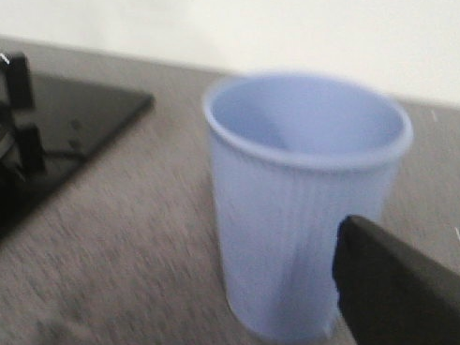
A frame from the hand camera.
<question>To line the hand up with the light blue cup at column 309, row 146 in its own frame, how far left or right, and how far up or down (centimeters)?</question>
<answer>Go 7.6 centimeters to the right and 2.4 centimeters down.</answer>
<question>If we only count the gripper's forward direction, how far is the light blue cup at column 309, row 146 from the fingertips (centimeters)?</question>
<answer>Around 12.4 centimeters to go.</answer>
